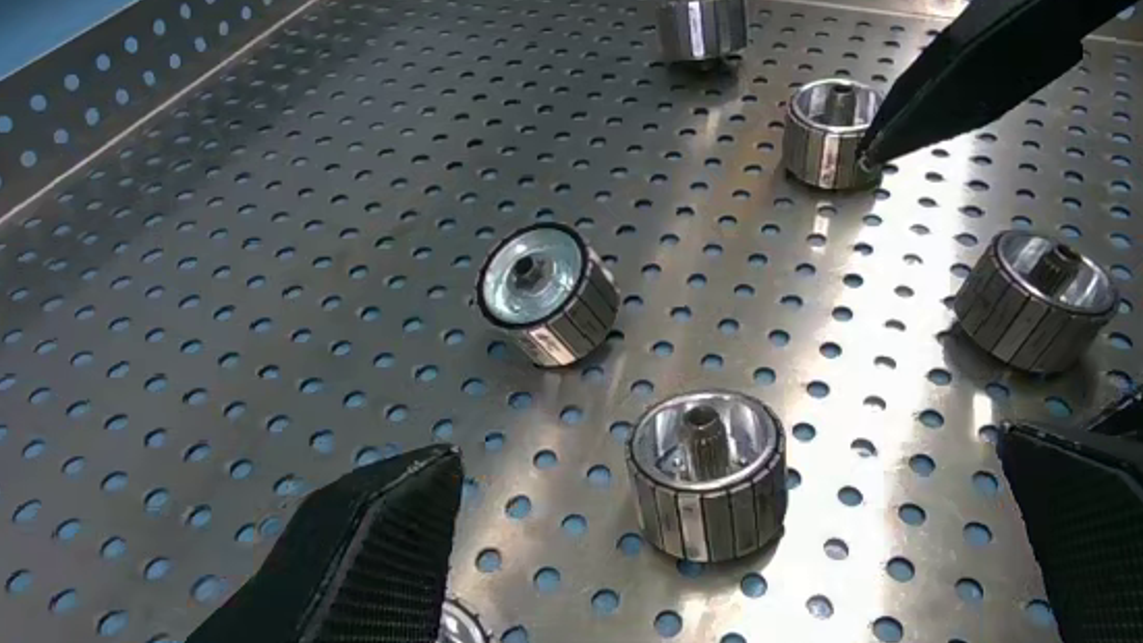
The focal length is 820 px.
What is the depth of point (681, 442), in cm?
19.3
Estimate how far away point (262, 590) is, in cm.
6.9
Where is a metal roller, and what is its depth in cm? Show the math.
Position in the image: (1036, 299)
Endpoints: (976, 263), (1091, 341)
Size in pixels = √((1091 − 976)² + (341 − 263)²) = 139 px
Real size ≈ 3.6 cm
Distance from the camera = focal length × real size ÷ size in pixels = 820 × 3.6 ÷ 139 = 21.2 cm
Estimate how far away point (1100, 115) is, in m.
0.30
